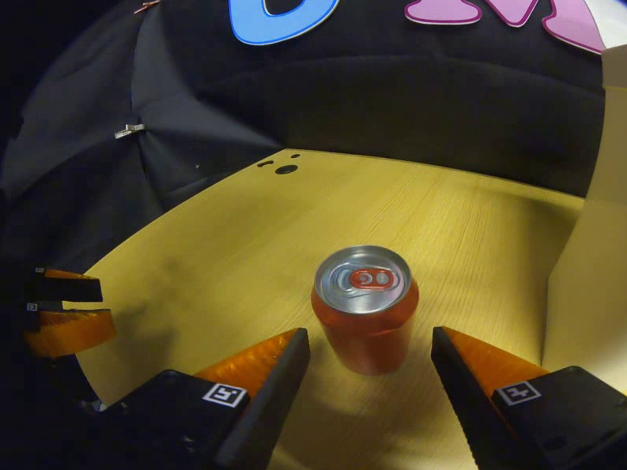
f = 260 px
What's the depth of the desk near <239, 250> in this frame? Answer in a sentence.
The desk near <239, 250> has a depth from the camera of 38.0cm.
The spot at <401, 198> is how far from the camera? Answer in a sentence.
The range from the camera to the spot at <401, 198> is 39.7cm.
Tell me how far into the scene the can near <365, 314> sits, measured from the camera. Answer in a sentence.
From the look of it, the can near <365, 314> is 12.1cm from the camera.
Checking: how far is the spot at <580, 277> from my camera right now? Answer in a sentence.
In this image, the depth of the spot at <580, 277> is roughly 11.2cm.
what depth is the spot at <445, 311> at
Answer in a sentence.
Relative to the camera, the spot at <445, 311> sits at a depth of 21.6cm.
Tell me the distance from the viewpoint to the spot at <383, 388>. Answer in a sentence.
Seen from the camera, the spot at <383, 388> lies at a depth of 17.0cm.
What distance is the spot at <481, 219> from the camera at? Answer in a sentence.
The camera sees the spot at <481, 219> at a depth of 31.2cm.
